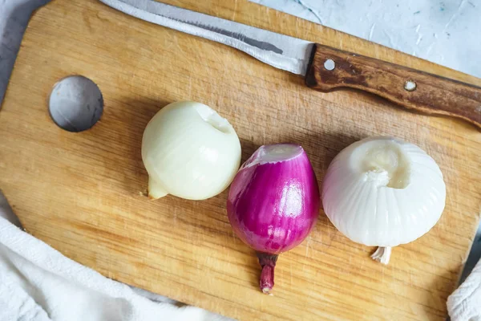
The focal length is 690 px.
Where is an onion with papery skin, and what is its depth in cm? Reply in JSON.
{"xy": [273, 203], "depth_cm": 38.5}
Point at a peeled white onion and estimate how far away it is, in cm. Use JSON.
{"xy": [383, 193], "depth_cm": 37.9}
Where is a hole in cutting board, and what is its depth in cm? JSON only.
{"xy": [75, 103], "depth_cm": 43.8}
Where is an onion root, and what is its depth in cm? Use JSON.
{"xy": [267, 271], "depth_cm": 41.4}
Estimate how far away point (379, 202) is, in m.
0.380
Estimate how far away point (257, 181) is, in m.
0.386
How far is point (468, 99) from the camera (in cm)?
41.1
